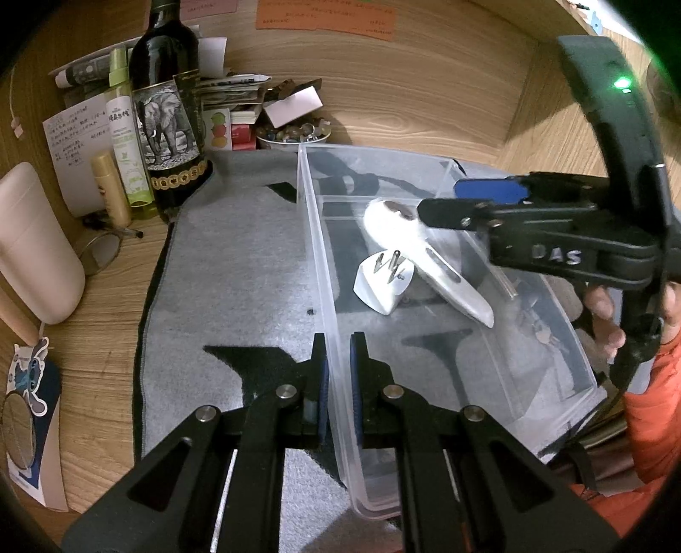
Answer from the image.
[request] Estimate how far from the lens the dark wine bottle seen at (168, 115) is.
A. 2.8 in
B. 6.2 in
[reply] B
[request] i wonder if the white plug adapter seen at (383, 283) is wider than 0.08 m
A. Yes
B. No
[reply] B
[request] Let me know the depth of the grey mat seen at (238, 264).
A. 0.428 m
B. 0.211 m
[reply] B
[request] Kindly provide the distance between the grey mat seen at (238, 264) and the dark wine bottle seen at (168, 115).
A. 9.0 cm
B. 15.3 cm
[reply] B
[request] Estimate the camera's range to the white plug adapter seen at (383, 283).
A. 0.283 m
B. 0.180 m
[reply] B
